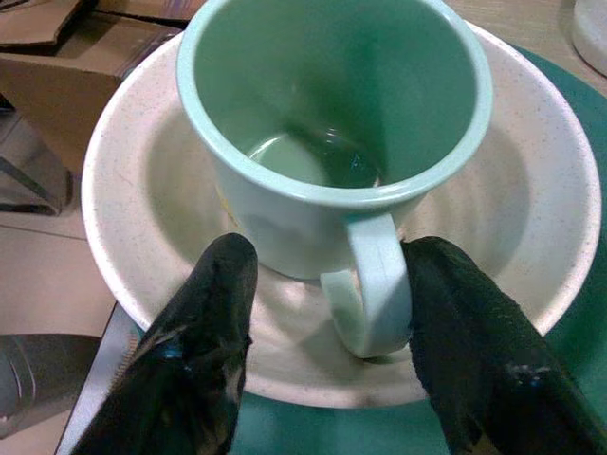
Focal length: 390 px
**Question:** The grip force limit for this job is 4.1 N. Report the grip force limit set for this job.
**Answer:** 4.1 N

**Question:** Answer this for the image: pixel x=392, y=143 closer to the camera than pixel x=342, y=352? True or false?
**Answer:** False

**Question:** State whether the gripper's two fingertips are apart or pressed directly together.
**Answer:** The two fingertips are apart.

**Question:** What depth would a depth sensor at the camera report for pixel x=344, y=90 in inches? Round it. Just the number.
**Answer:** 6

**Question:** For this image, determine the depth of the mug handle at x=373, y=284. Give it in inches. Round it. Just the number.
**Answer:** 3

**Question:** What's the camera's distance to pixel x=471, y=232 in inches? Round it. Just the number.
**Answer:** 6

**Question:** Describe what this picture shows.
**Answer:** Two dark gripper fingers are on either side of the handle of a pale green mug, which sits on a speckled off-white dish on a green surface.

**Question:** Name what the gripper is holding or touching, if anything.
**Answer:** The green mug's handle

